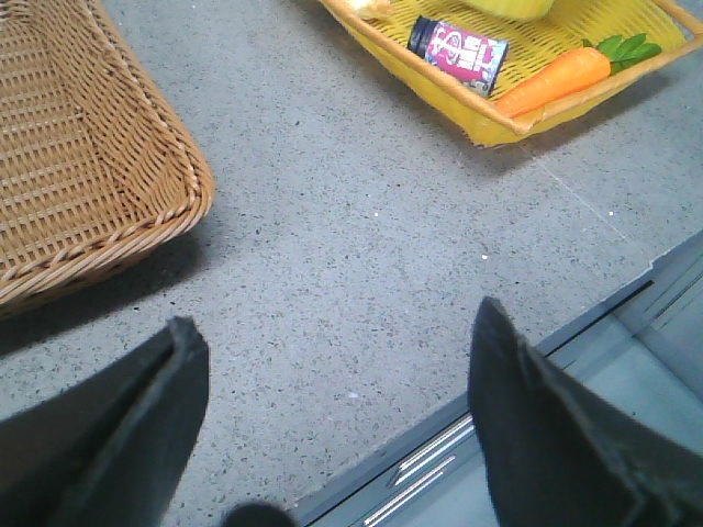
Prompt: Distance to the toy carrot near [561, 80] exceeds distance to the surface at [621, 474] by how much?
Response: 38 cm.

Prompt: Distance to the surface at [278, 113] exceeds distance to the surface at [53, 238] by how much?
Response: 12 cm.

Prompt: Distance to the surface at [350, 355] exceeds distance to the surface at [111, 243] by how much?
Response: 5 cm.

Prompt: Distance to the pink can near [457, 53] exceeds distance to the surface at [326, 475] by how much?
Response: 17 cm.

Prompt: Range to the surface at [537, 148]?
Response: Looks like 45 cm.

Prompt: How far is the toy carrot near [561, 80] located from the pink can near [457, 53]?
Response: Close to 9 cm.

